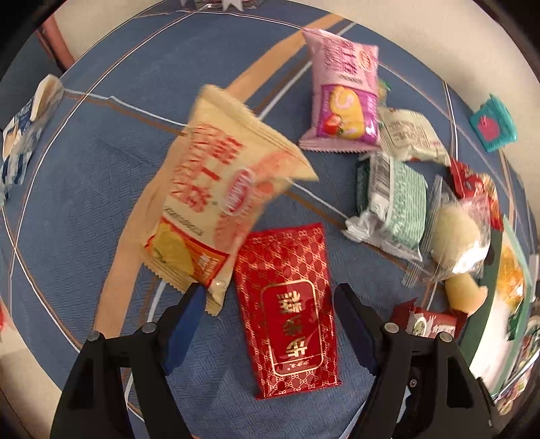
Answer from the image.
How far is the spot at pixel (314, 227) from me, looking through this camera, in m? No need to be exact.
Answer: 0.12 m.
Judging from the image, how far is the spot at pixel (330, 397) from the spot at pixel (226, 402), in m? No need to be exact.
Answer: Around 0.08 m.
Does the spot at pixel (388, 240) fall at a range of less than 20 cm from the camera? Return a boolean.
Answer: True
